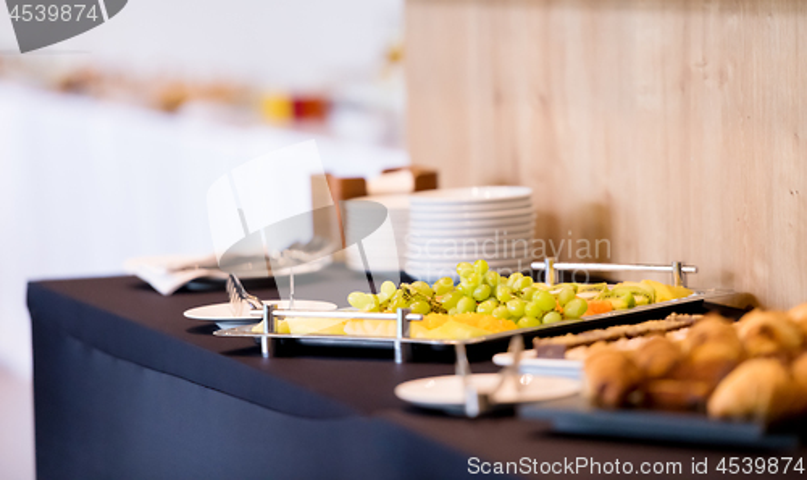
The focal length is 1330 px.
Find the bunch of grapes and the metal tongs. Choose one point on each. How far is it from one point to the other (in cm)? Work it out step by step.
Bunch of grapes: pixel (478, 298), depth ≈ 153.6 cm
Metal tongs: pixel (505, 375), depth ≈ 118.1 cm
Difference in the image plane ≈ 5.4 cm
Depth difference = 153.6 - 118.1 = 35.5 cm
Total distance = sqrt(difference in the image plane^2 + depth difference^2) = sqrt(5.4^2 + 35.5^2) = 35.9 cm
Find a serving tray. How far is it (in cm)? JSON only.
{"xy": [407, 343], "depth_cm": 140.2}
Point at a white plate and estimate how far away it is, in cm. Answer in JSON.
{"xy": [483, 383], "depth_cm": 123.1}
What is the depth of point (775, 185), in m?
1.68
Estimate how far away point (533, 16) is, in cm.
219.4
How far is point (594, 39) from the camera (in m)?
2.03
